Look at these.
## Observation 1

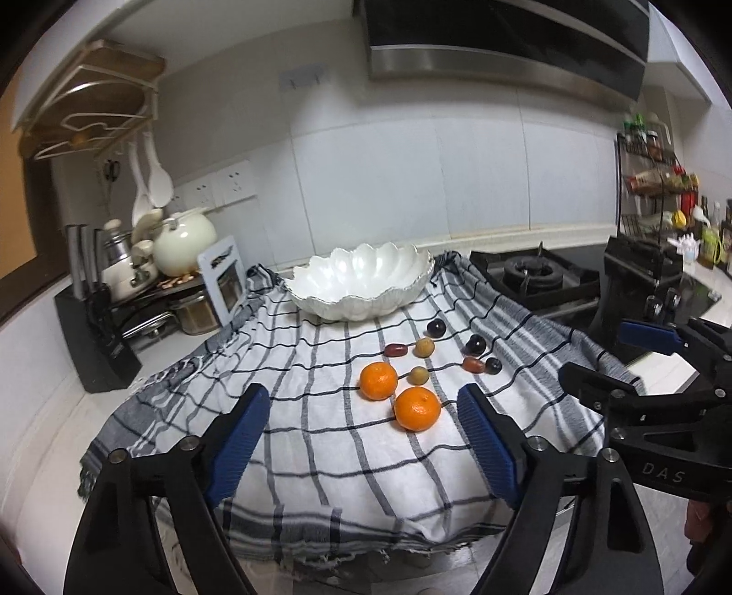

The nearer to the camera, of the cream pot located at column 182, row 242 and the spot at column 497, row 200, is the cream pot located at column 182, row 242.
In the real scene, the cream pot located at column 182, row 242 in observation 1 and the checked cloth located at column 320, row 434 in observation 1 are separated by 45.8 cm, point to point.
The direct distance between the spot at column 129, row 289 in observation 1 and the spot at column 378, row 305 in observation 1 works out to 54.5 cm.
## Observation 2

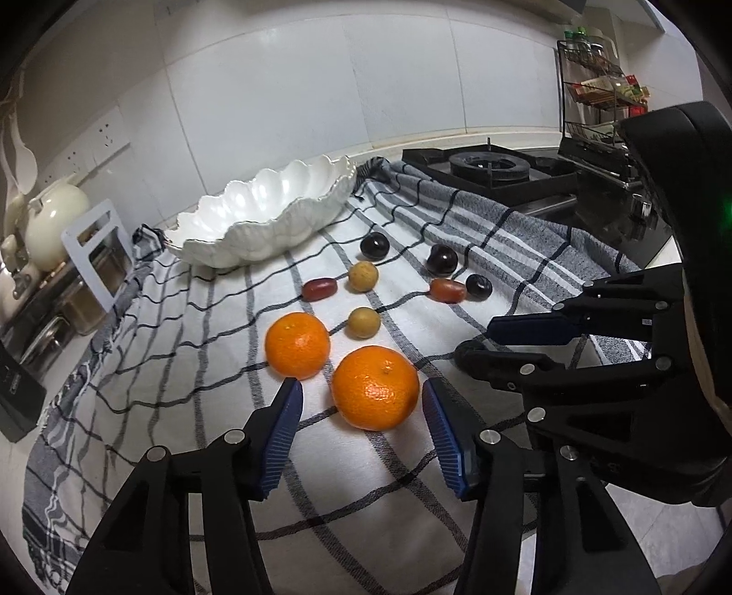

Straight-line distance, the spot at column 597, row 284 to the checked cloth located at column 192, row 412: 27.9 cm.
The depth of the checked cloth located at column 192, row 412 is 17.4 cm.
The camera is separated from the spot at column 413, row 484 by 11.9 cm.
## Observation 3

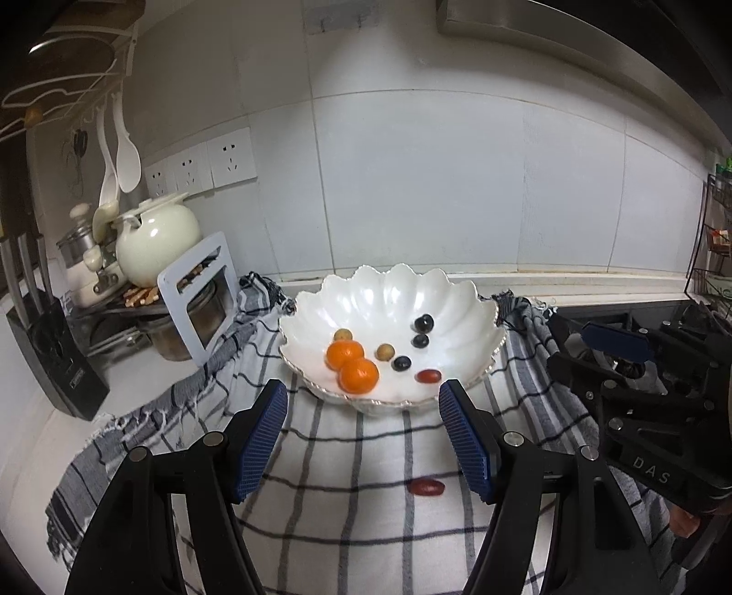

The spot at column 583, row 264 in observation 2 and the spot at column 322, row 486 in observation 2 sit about 26.6 cm from each other.
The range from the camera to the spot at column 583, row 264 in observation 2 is 19.3 cm.
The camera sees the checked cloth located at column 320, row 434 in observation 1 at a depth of 27.9 cm.
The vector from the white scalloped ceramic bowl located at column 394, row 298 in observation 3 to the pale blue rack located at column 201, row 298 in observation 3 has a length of 31.0 cm.
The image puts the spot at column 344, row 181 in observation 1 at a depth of 59.0 cm.
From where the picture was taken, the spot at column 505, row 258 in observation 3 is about 45.4 cm away.
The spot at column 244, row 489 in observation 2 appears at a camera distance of 6.1 cm.
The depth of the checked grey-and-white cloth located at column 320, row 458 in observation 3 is 25.8 cm.
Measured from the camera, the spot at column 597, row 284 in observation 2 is 11.5 cm away.
